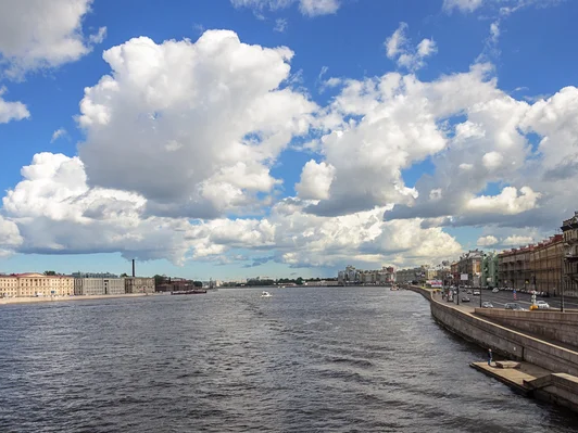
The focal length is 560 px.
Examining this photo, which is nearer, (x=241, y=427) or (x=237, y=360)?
(x=241, y=427)

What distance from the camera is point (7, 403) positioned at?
36709mm

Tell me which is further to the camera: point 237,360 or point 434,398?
point 237,360

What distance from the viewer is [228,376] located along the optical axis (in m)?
44.0

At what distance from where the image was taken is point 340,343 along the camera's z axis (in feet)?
201

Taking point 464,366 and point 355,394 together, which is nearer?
point 355,394

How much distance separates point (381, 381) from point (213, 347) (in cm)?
2556

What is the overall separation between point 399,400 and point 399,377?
7.31 m

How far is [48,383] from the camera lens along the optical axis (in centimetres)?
4284

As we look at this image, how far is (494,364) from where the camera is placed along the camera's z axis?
4221cm

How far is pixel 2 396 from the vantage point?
3866 centimetres

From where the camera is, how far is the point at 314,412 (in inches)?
1283

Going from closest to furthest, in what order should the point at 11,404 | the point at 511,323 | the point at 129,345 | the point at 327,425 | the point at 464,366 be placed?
the point at 327,425 < the point at 11,404 < the point at 464,366 < the point at 511,323 < the point at 129,345

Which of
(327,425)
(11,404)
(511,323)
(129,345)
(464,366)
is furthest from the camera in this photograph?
(129,345)

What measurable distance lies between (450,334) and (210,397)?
40837 mm

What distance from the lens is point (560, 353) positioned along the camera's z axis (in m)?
34.8

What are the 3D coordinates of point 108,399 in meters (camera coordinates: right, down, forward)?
(-12.01, 12.20, 36.71)

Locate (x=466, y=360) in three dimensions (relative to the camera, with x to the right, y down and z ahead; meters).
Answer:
(15.32, 12.48, 48.15)

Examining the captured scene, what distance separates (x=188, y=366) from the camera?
48878 mm

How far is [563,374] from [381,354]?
2261cm

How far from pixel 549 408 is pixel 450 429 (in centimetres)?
691

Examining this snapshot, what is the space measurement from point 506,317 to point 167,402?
3612cm

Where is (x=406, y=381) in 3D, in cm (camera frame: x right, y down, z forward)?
(848, 1190, 4012)
